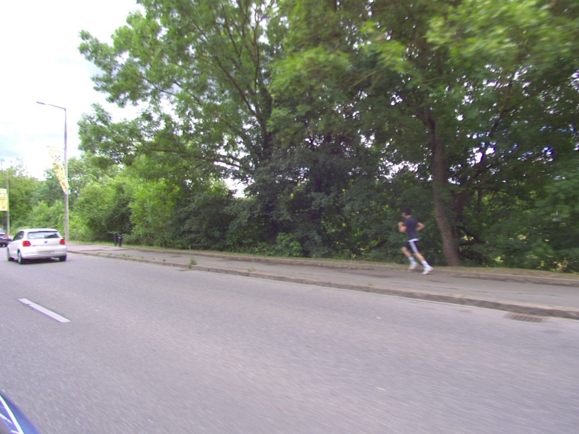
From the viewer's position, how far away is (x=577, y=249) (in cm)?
854

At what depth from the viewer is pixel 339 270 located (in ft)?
34.1

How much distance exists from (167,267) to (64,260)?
6.98 meters

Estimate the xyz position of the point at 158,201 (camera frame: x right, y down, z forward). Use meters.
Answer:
(-7.13, -0.79, 21.22)

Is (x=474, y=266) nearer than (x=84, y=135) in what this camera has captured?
Yes

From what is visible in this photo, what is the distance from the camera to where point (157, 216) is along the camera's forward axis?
22891 millimetres

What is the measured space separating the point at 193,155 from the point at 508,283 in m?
14.6

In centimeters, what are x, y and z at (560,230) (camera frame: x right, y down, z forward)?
(738, 35, 998)

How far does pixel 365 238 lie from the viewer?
22169mm

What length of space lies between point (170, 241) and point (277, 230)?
636cm

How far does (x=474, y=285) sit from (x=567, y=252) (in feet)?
9.79

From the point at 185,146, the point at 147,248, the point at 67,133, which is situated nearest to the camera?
the point at 185,146

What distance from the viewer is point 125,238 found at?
84.0 ft

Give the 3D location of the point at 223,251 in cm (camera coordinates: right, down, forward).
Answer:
(-314, 160, 1834)

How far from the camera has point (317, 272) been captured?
10.1 metres

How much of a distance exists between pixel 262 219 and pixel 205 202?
2.73m

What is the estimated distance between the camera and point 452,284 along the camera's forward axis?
7.74 m

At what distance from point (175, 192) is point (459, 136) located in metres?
17.1

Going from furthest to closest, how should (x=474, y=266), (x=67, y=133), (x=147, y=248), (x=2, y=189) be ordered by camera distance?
(x=2, y=189), (x=67, y=133), (x=147, y=248), (x=474, y=266)

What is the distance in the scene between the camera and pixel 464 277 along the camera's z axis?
8.54m

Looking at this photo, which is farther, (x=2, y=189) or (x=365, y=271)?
(x=2, y=189)

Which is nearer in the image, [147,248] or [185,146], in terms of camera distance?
[185,146]

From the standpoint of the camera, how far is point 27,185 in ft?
260
